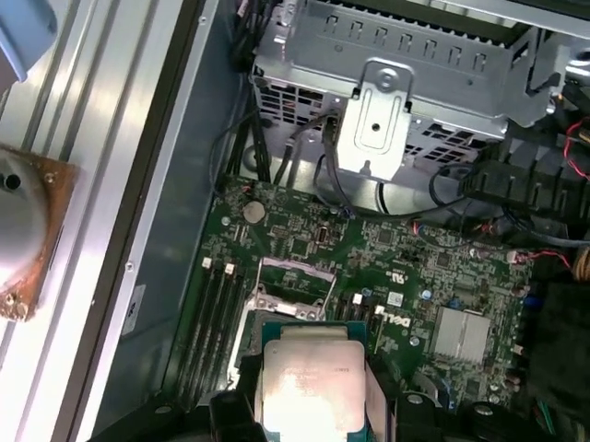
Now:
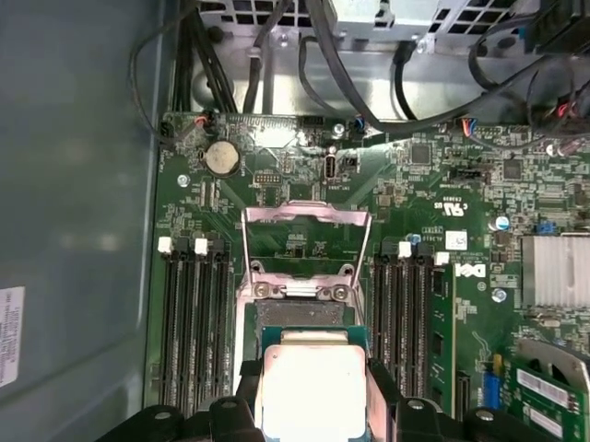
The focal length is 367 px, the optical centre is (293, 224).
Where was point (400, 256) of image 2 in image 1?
[353, 302]
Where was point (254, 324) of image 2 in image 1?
[251, 324]
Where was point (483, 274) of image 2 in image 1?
[407, 325]
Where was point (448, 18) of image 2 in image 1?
[422, 151]
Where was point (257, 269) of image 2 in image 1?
[261, 289]
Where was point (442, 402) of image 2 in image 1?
hidden
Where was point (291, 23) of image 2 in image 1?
[319, 129]
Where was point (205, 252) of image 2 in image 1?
[230, 272]
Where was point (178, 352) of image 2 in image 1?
[199, 331]
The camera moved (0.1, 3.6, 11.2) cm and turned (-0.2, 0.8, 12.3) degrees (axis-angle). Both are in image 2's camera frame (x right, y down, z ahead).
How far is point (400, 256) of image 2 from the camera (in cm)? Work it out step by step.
Match in image 1: (353, 302)
Lens distortion: small
Without the rotation = (353, 302) rotated by (0.2, -0.8, -12.3) degrees = (363, 287)
Parallax in x = 363 - 400 = -37 px
Pixels from centre = 363 - 293 = 70 px
Depth = (focal length × move right - pixels from centre × move ahead) / parallax = (367 × 0.1 - 70 × 11.2) / (-37) = (36.7 - 784) / (-37) = -747.3 / (-37) = 20.2 cm
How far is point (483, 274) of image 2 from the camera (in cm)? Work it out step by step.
Match in image 1: (407, 325)
Lens distortion: small
Without the rotation = (407, 325) rotated by (0.2, -0.8, -12.3) degrees = (420, 297)
Parallax in x = 420 - 483 = -63 px
Pixels from centre = 420 - 293 = 127 px
Depth = (focal length × move right - pixels from centre × move ahead) / parallax = (367 × 0.1 - 127 × 11.2) / (-63) = (36.7 - 1422.4) / (-63) = -1385.7 / (-63) = 22.0 cm
